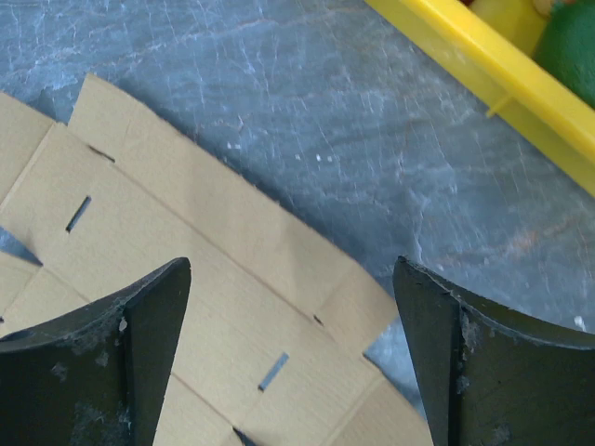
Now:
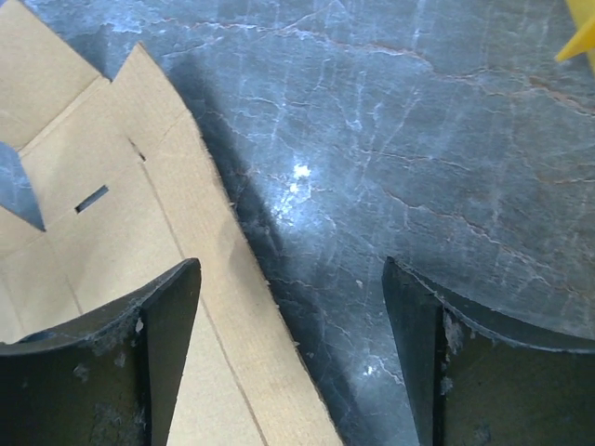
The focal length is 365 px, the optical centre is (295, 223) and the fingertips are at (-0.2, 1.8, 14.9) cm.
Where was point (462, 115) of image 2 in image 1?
[305, 38]
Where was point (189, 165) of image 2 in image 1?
[154, 138]
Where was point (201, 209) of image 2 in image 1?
[174, 161]
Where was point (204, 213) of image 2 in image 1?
[178, 161]
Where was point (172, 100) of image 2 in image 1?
[126, 100]
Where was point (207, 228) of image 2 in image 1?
[184, 171]
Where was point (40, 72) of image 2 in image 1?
[5, 132]
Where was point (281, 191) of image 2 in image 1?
[223, 131]
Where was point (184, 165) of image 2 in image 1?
[150, 141]
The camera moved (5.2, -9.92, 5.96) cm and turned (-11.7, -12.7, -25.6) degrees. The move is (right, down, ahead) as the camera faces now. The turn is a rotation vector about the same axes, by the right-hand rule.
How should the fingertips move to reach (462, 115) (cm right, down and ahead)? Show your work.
Match in image 1: (305, 38)
Lens distortion: small
With the camera's turn undone = (305, 38) rotated by (11.7, 12.7, 25.6) degrees = (508, -33)
Disparity in y = -33 - 115 = -148 px
Pixels from centre = -33 - 223 = -256 px
Depth = (focal length × move down - pixels from centre × move ahead) / disparity = (365 × (-9.92) - (-256) × 5.96) / (-148) = (-3620.8 - (-1525.76)) / (-148) = -2095.04 / (-148) = 14.2 cm
Right of the camera = (x - centre x) × depth / focal length = (462 - 295) × 14.2 / 365 = 6.5 cm
Down from the camera = (y - centre y) × depth / focal length = (115 - 223) × 14.2 / 365 = -4.2 cm
From the fingertips = (right, down, depth) - fingertips = (6.5, -4.2, 14.2) - (-0.2, 1.8, 14.9) = (6.7, -6.0, -0.7) cm
Between the fingers? no
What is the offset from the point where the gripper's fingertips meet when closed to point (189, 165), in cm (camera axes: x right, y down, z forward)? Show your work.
Match in image 1: (154, 138)
Lens distortion: small
With the camera's turn undone = (154, 138) rotated by (11.7, 12.7, 25.6) degrees = (299, 24)
Disparity in y = 24 - 165 = -141 px
Pixels from centre = 24 - 223 = -199 px
Depth = (focal length × move down - pixels from centre × move ahead) / disparity = (365 × (-9.92) - (-199) × 5.96) / (-141) = (-3620.8 - (-1186.04)) / (-141) = -2434.76 / (-141) = 17.3 cm
Right of the camera = (x - centre x) × depth / focal length = (189 - 295) × 17.3 / 365 = -5.0 cm
Down from the camera = (y - centre y) × depth / focal length = (165 - 223) × 17.3 / 365 = -2.7 cm
From the fingertips = (right, down, depth) - fingertips = (-5.0, -2.7, 17.3) - (-0.2, 1.8, 14.9) = (-4.8, -4.5, 2.4) cm
Between the fingers? no
